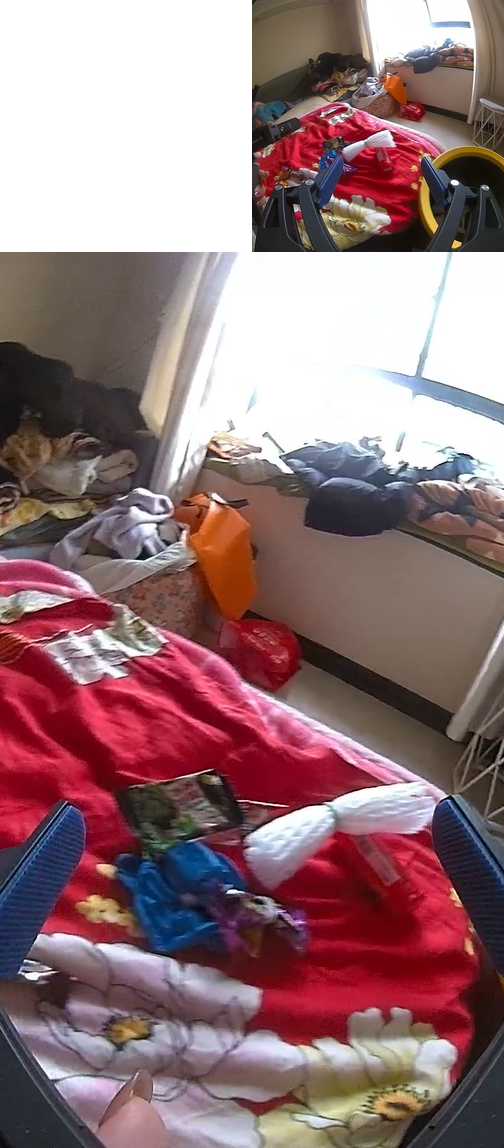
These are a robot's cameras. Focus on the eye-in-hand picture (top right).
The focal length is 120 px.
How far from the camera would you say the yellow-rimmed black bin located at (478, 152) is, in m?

approximately 0.236 metres

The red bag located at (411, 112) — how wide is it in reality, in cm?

approximately 36.1 centimetres

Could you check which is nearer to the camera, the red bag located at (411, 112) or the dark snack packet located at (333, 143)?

the dark snack packet

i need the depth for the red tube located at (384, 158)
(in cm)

approximately 27.5 centimetres

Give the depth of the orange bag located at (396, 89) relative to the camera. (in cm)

approximately 149.2 centimetres

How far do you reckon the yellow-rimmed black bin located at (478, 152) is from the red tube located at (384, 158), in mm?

approximately 255 millimetres

